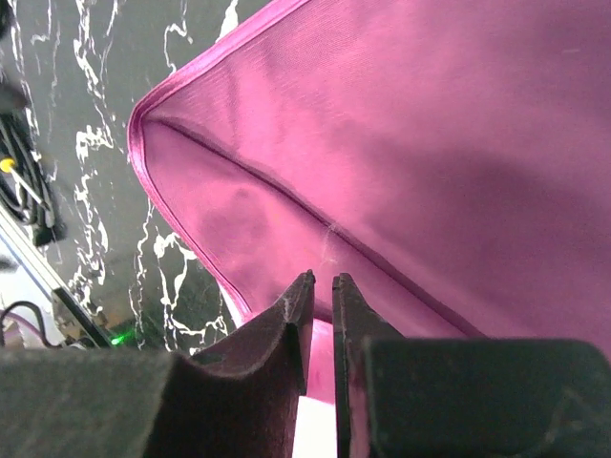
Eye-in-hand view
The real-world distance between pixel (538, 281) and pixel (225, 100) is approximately 15.9 centimeters.
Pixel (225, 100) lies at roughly 20.5 centimeters from the camera.
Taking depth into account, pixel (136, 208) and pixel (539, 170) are 26.8 centimeters apart.
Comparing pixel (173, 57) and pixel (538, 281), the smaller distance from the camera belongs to pixel (538, 281).
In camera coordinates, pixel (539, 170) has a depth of 12.4 centimeters.
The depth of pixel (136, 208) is 30.8 centimeters.
